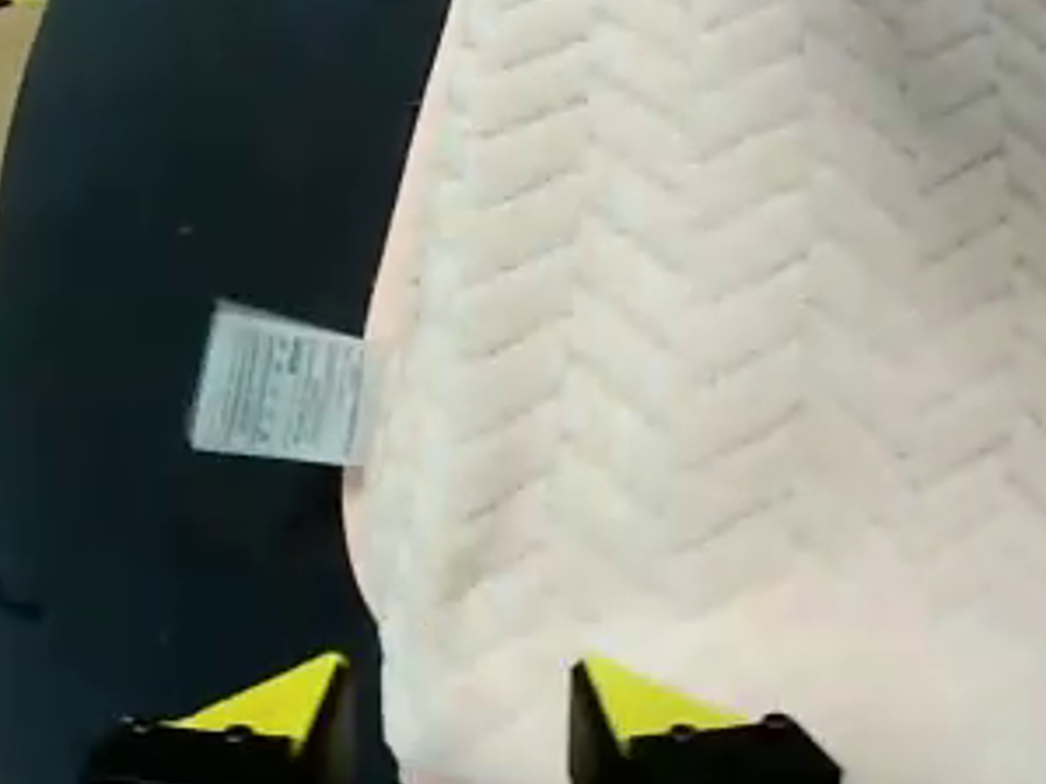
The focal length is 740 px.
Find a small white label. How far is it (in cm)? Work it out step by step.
Pixel: (285, 383)
Edges: (272, 455), (294, 323)
Size in pixels = sqrt((294 - 272)**2 + (455 - 323)**2) = 134 px
Real size ~ 3.1 cm
Distance = focal length * real size / size in pixels = 740 * 3.1 / 134 = 17.1 cm
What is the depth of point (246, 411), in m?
0.165
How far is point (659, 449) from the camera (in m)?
0.155
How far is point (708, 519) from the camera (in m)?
0.152
